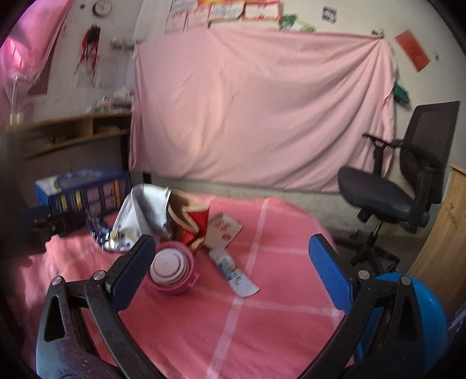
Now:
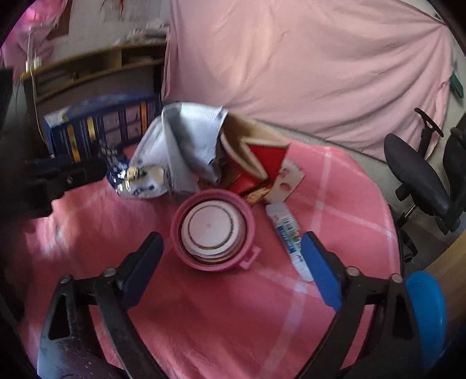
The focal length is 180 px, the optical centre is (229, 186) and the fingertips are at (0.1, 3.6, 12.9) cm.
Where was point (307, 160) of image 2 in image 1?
[245, 214]
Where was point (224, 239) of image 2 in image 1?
[175, 270]
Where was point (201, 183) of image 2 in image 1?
[161, 239]
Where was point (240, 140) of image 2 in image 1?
[181, 208]
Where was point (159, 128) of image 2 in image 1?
[130, 203]
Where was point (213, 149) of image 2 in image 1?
[165, 217]
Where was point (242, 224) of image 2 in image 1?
[186, 260]
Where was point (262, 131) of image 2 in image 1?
[194, 202]
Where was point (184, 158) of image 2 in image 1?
[148, 223]
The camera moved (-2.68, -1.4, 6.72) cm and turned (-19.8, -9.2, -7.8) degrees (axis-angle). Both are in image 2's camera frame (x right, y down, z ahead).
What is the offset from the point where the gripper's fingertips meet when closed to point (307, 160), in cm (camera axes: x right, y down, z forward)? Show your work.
Same point in image 1: (245, 214)
Lens distortion: too large to triangulate
Estimated depth ~ 21.1 cm
Right of the camera ~ 9.8 cm
Down from the camera ~ -3.3 cm
From the fingertips = (right, down, depth) - fingertips = (9.8, -3.3, 21.1) - (0.1, 3.6, 12.9) = (9.7, -6.9, 8.2) cm
Is that point where the fingertips would close? no
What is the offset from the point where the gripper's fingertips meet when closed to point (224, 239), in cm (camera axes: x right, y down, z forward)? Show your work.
Same point in image 1: (175, 270)
Lens distortion: too large to triangulate
Estimated depth ~ 10.4 cm
Right of the camera = (x - centre x) * depth / focal length = (224 - 229) * 10.4 / 180 = -0.3 cm
Down from the camera = (y - centre y) * depth / focal length = (239 - 186) * 10.4 / 180 = 3.1 cm
From the fingertips = (right, down, depth) - fingertips = (-0.3, 3.1, 10.4) - (0.1, 3.6, 12.9) = (-0.4, -0.5, -2.5) cm
Is that point where the fingertips would close? maybe
